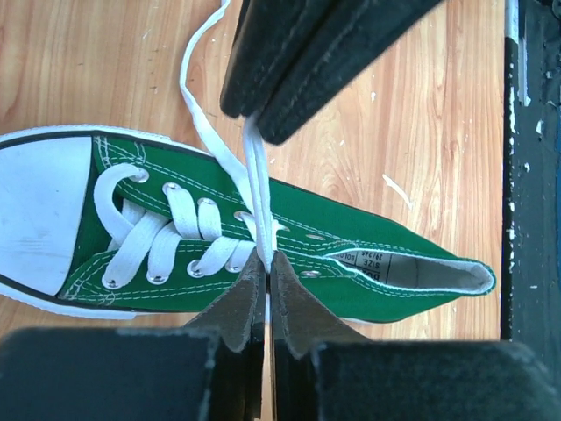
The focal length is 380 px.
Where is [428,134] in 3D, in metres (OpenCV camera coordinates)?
(0.115, -0.059, 0.297)

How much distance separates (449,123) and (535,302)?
171 millimetres

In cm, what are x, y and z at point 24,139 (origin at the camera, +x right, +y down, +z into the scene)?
(-10.9, -3.0, 15.8)

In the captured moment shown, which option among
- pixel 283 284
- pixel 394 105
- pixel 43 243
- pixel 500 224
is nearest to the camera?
pixel 283 284

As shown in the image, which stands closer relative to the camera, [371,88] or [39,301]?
[39,301]

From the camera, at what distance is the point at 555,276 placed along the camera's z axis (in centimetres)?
33.7

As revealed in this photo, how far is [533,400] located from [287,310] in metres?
0.062

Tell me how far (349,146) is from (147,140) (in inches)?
5.49

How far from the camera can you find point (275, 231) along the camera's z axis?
6.59 inches

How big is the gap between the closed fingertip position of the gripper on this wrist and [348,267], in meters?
0.052

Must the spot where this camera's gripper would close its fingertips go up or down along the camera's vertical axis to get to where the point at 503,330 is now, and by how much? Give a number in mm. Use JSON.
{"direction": "down", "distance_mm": 79}

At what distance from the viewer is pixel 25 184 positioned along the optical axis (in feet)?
0.495

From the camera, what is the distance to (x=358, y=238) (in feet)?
0.644

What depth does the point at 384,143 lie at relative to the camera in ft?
0.914

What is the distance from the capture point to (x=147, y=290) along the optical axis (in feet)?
0.542

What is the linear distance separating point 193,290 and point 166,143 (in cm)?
7.5

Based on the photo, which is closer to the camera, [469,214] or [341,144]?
[341,144]

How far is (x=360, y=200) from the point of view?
0.872ft

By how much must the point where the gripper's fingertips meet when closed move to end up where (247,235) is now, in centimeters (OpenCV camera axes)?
(-1.0, -0.8, 1.8)

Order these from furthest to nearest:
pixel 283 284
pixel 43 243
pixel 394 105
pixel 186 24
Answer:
pixel 394 105 > pixel 186 24 > pixel 43 243 > pixel 283 284

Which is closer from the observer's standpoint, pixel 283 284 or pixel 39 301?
pixel 283 284

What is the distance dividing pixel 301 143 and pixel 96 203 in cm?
13.8

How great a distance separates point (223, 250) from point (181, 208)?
0.089ft

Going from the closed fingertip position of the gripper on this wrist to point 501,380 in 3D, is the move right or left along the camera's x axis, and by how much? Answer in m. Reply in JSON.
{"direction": "right", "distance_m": 0.024}

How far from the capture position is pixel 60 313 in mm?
171

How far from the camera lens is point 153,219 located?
0.165 meters

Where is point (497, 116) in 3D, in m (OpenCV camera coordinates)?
(0.188, -0.082, 0.331)
